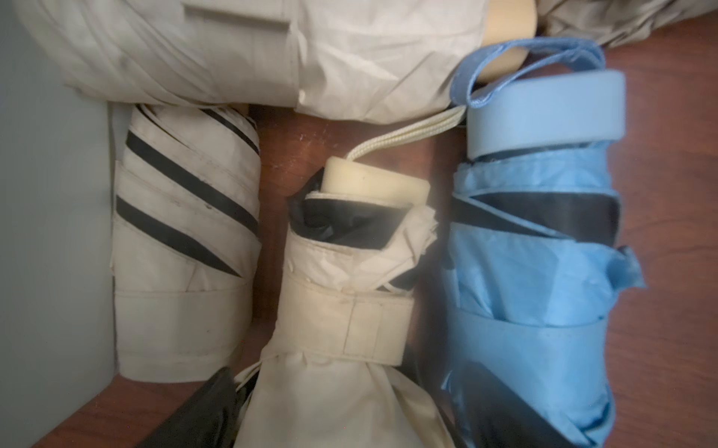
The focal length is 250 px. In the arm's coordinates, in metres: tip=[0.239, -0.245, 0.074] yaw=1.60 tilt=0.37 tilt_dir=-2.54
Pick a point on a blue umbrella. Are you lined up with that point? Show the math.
Blue umbrella: at (537, 274)
Spot straight below the gripper: (353, 373)
Error right in the picture: about 0.065 m
Error up in the picture: about 0.036 m
Picture right, in the arm's axes = (cos(yaw), sin(yaw)) = (cos(1.60), sin(1.60)) = (-0.029, 1.000)
Picture up, in the arm's axes = (-sin(yaw), cos(yaw)) = (-1.000, -0.029)
Move = error right * picture right + error up * picture up = 0.065 * (-0.029, 1.000) + 0.036 * (-1.000, -0.029) = (-0.038, 0.064) m
Goal = tip + move = (0.239, -0.245) + (-0.038, 0.064) = (0.201, -0.181) m
Length of the move = sqrt((-0.038)^2 + 0.064^2) = 0.074 m
Lined up (within 0.02 m)? 0.074 >= 0.02, so no
